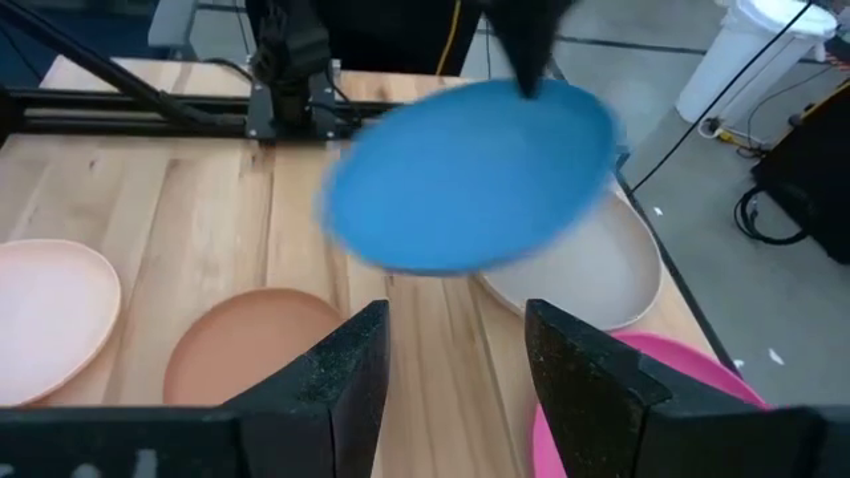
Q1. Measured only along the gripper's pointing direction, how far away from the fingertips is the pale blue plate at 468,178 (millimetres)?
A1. 218

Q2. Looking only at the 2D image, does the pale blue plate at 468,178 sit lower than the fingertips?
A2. no

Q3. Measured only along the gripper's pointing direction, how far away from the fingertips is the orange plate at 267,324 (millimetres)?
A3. 308

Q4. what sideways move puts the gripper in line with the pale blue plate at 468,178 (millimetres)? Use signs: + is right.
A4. 23

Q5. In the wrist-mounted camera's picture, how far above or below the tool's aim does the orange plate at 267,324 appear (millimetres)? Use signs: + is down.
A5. 193

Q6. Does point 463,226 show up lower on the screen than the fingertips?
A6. no

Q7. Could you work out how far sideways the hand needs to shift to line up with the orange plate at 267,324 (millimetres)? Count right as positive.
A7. -178

